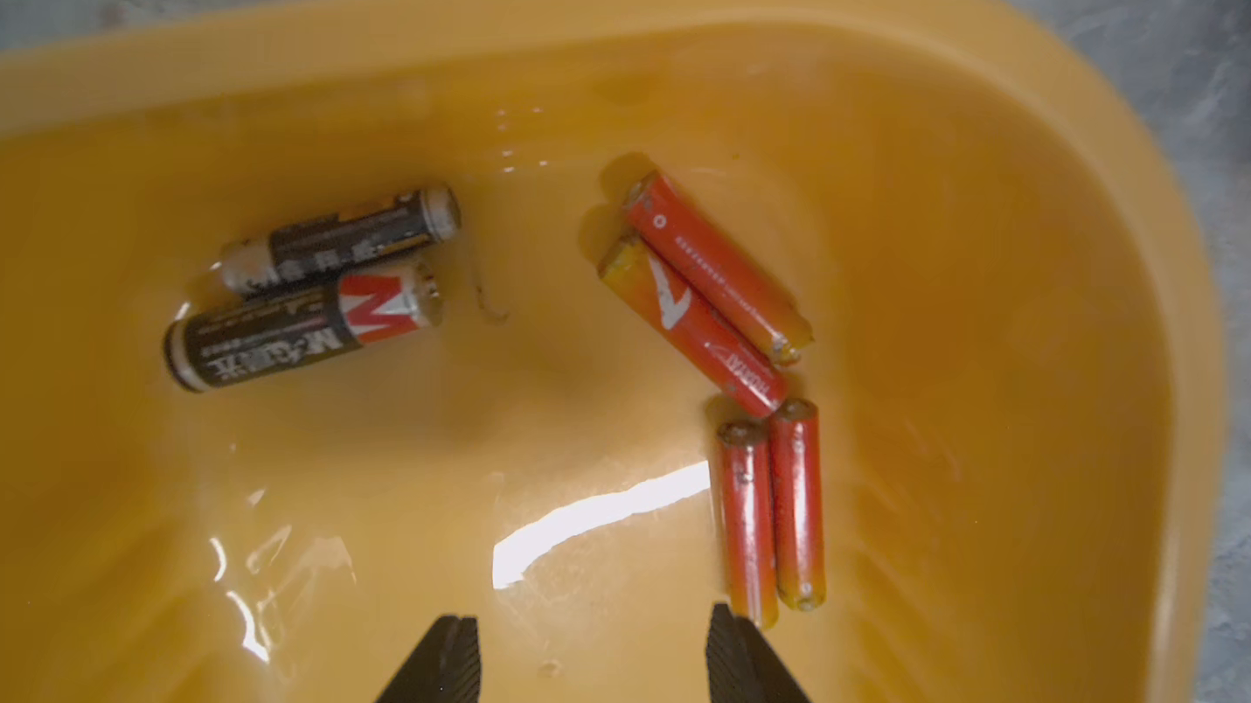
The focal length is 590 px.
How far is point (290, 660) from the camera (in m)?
0.129
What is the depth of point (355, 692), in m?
0.132
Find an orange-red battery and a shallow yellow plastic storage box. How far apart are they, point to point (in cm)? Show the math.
Orange-red battery: at (676, 229), depth ≈ 10.4 cm
Shallow yellow plastic storage box: at (116, 582), depth ≈ 10.4 cm
Gap across the image ≈ 11.5 cm
Depth gap = 10.4 − 10.4 = 0.0 cm
Distance = √(gap across the image² + depth gap²) = √(11.5² + 0.0²) = 11.5 cm
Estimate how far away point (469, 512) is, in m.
0.122
